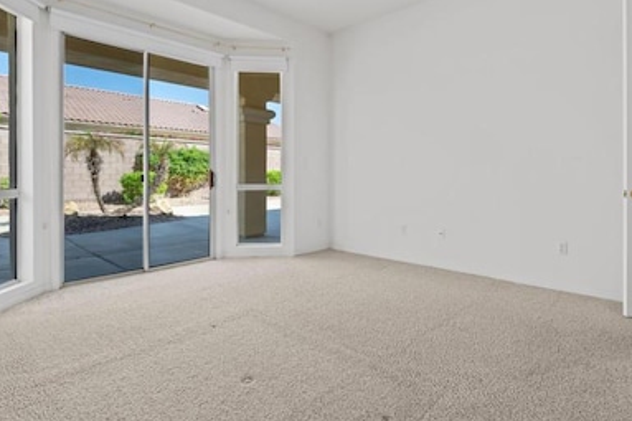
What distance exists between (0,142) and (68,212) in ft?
5.51

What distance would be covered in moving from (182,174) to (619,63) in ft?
23.1

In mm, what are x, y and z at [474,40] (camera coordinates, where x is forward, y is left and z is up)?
(3925, -1700, 1816)

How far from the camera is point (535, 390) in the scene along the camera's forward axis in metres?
1.94

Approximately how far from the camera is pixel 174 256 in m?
5.68

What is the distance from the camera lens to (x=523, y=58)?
355cm

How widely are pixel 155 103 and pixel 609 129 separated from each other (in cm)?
617

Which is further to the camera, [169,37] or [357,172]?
[357,172]

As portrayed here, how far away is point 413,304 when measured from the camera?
3.30m

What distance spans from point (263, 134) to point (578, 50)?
372cm

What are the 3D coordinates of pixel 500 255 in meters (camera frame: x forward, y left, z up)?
(3.93, -1.91, -0.44)

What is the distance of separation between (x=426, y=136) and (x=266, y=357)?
3108 millimetres

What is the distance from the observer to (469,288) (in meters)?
3.70

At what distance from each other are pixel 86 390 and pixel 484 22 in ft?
14.3

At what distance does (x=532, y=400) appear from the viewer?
1.86 metres

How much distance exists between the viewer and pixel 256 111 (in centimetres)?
530

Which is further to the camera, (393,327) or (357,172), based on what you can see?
(357,172)

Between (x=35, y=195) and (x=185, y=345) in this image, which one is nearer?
(x=185, y=345)

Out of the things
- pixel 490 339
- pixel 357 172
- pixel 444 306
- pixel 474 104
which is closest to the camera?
pixel 490 339

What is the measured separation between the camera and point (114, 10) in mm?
4034

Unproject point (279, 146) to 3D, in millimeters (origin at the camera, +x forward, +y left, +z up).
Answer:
(5313, 446, 885)

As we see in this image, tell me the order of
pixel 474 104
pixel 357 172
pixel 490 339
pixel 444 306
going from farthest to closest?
pixel 357 172, pixel 474 104, pixel 444 306, pixel 490 339

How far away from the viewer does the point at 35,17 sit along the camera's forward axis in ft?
11.9
